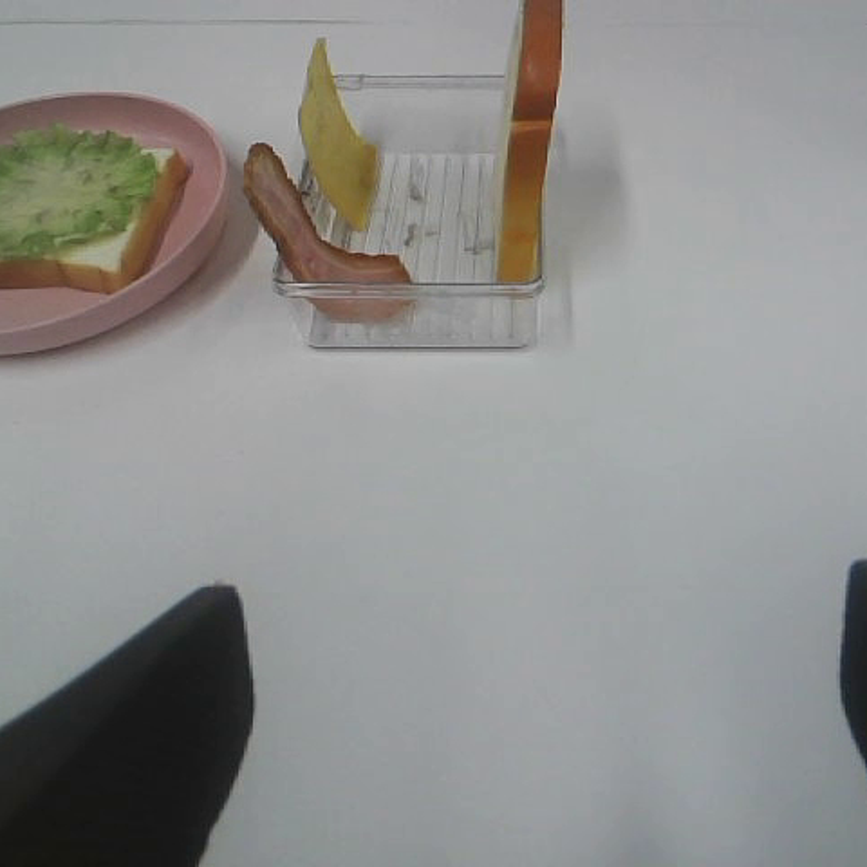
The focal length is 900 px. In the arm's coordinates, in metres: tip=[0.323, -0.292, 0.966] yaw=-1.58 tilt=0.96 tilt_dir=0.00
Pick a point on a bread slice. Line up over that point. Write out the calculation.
Bread slice: at (105, 262)
Where the gripper would land: below the image
Error right in the image ≈ -0.222 m
Error up in the image ≈ 0.291 m
Image right, in the arm's axes = (cos(yaw), sin(yaw)) = (cos(-1.58), sin(-1.58)) = (-0.009, -1.000)
Image up, in the arm's axes = (-sin(yaw), cos(yaw)) = (1.000, -0.009)
Move = error right × image right + error up × image up = -0.222 × (-0.009, -1.000) + 0.291 × (1.000, -0.009) = (0.293, 0.219) m
Goal = tip + move = (0.323, -0.292) + (0.293, 0.219) = (0.616, -0.073) m
Distance to move = √(0.293² + 0.219²) = 0.366 m
Already lined up (within 0.02 m)? 0.366 ≥ 0.02, so no
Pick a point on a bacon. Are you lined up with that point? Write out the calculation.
Bacon: at (313, 261)
Where the gripper would land: below the image
Error right in the image ≈ -0.105 m
Error up in the image ≈ 0.269 m
Image right, in the arm's axes = (cos(yaw), sin(yaw)) = (cos(-1.58), sin(-1.58)) = (-0.009, -1.000)
Image up, in the arm's axes = (-sin(yaw), cos(yaw)) = (1.000, -0.009)
Move = error right × image right + error up × image up = -0.105 × (-0.009, -1.000) + 0.269 × (1.000, -0.009) = (0.270, 0.103) m
Goal = tip + move = (0.323, -0.292) + (0.270, 0.103) = (0.593, -0.189) m
Distance to move = √(0.270² + 0.103²) = 0.289 m
Lined up (within 0.02 m)? 0.289 ≥ 0.02, so no
